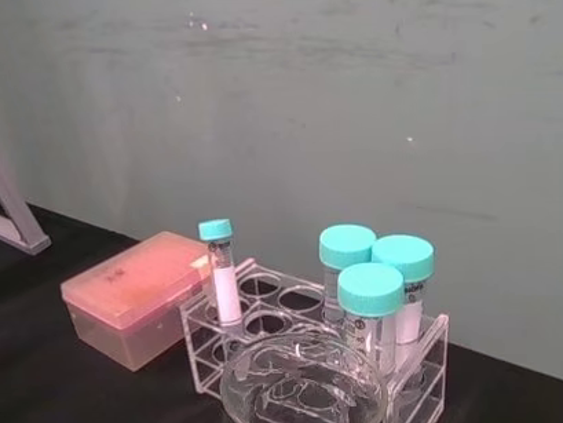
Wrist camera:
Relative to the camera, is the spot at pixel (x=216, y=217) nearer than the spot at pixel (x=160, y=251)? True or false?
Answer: False
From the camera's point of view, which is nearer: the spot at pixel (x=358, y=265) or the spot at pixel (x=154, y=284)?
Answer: Out of the spot at pixel (x=358, y=265) and the spot at pixel (x=154, y=284), closest to the camera is the spot at pixel (x=358, y=265).
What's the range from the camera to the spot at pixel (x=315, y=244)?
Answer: The spot at pixel (x=315, y=244) sits 85.2 centimeters from the camera.
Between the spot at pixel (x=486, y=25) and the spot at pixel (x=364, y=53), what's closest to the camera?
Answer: Of the spot at pixel (x=486, y=25) and the spot at pixel (x=364, y=53), the lower depth value goes to the spot at pixel (x=486, y=25).
